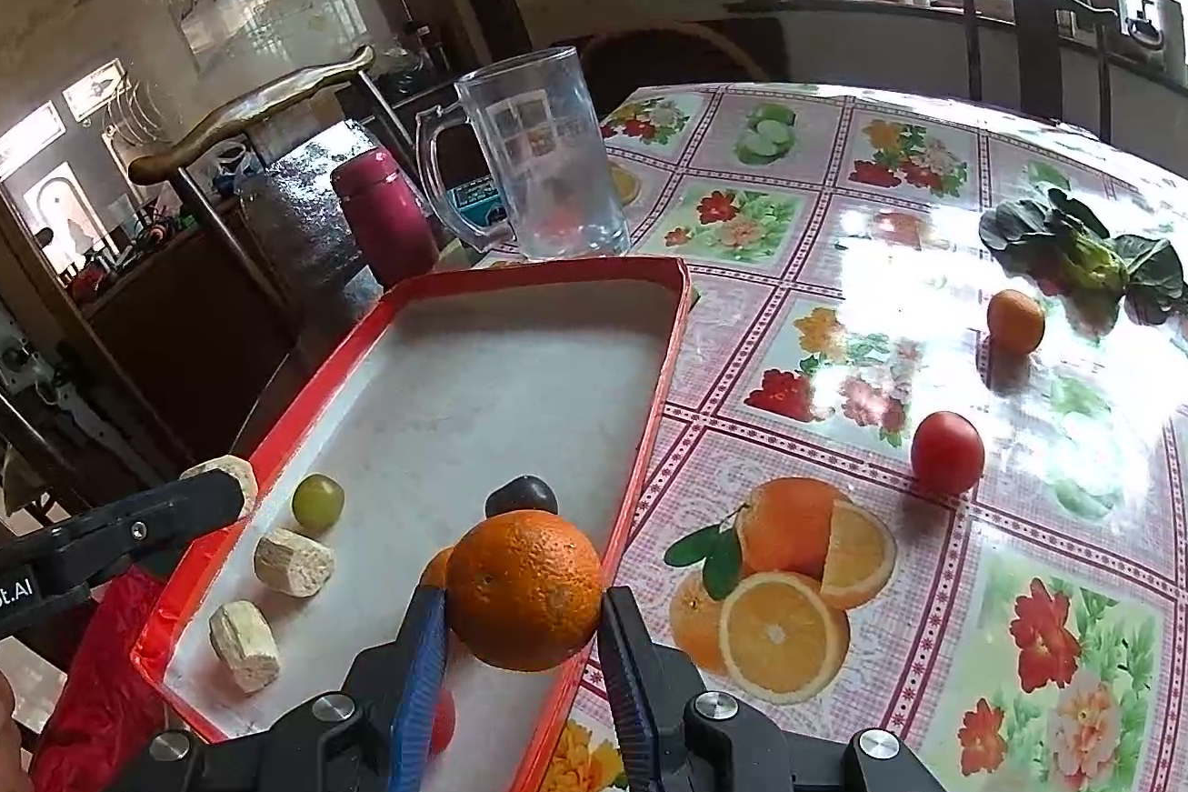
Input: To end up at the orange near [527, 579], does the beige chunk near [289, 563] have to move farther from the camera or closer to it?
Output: closer
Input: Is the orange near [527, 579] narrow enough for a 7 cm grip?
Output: Yes
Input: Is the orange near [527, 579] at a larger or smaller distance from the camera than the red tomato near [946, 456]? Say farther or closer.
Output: closer
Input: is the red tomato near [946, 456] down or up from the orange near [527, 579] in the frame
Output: up
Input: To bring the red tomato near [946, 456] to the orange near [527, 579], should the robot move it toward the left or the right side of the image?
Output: left
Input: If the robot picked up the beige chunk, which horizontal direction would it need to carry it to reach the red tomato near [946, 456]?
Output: right
